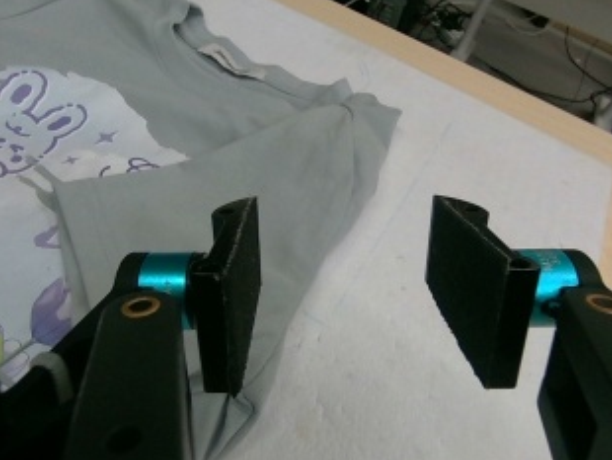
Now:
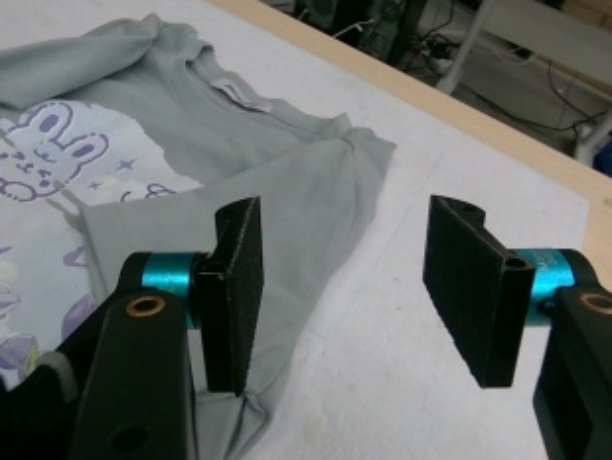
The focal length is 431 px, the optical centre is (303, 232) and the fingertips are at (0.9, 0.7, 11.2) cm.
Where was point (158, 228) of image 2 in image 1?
[139, 205]
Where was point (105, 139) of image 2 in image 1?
[83, 110]
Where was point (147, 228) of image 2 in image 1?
[126, 205]
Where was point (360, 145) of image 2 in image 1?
[360, 111]
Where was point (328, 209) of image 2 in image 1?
[325, 181]
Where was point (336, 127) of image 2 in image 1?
[335, 93]
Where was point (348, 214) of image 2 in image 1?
[347, 186]
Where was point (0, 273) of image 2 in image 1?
out of view
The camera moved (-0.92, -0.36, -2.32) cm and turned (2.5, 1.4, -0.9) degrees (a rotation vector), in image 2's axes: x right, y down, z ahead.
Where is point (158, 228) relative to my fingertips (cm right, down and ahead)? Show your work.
In image 1: (139, 205)
Lens distortion: small
With the camera's turn undone = (139, 205) rotated by (-2.5, -1.4, 0.9) degrees = (127, 221)
Disparity in x = 127 - 158 = -31 px
Pixels from centre = 127 - 303 = -176 px
Depth = (focal length × move right - pixels from centre × move ahead) / disparity = (431 × (-0.92) - (-176) × (-2.32)) / (-31) = (-396.52 - 408.32) / (-31) = -804.84 / (-31) = 26.0 cm
Right of the camera = (x - centre x) × depth / focal length = (158 - 303) × 26.0 / 431 = -8.7 cm
Down from the camera = (y - centre y) × depth / focal length = (228 - 232) × 26.0 / 431 = -0.2 cm
From the fingertips = (right, down, depth) - fingertips = (-8.7, -0.2, 26.0) - (0.9, 0.7, 11.2) = (-9.6, -0.9, 14.8) cm
If I closed now, would that point be between the fingertips? no
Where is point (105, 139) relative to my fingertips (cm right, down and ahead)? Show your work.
In image 1: (83, 110)
Lens distortion: small
With the camera's turn undone = (83, 110) rotated by (-2.5, -1.4, 0.9) degrees = (74, 125)
Disparity in x = 74 - 105 = -31 px
Pixels from centre = 74 - 303 = -229 px
Depth = (focal length × move right - pixels from centre × move ahead) / disparity = (431 × (-0.92) - (-229) × (-2.32)) / (-31) = (-396.52 - 531.28) / (-31) = -927.8 / (-31) = 29.9 cm
Right of the camera = (x - centre x) × depth / focal length = (105 - 303) × 29.9 / 431 = -13.7 cm
Down from the camera = (y - centre y) × depth / focal length = (139 - 232) × 29.9 / 431 = -6.5 cm
From the fingertips = (right, down, depth) - fingertips = (-13.7, -6.5, 29.9) - (0.9, 0.7, 11.2) = (-14.6, -7.2, 18.7) cm
If I closed now, would that point be between the fingertips? no
